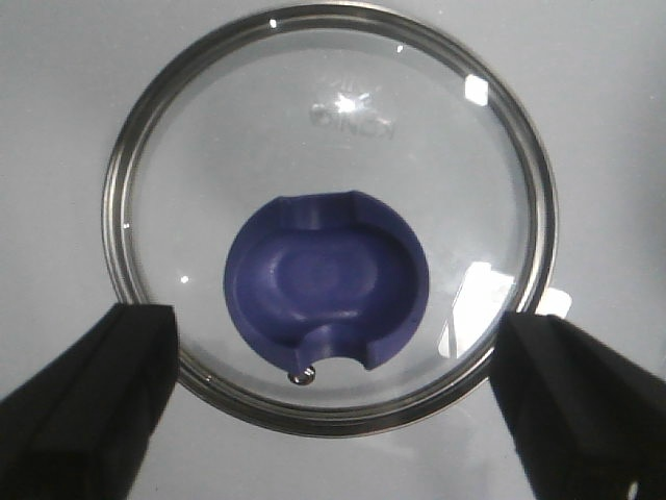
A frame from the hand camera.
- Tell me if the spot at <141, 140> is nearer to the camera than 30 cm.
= Yep.
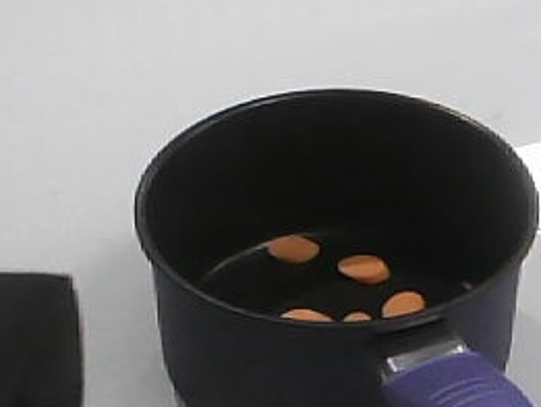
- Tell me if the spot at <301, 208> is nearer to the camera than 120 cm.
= Yep.
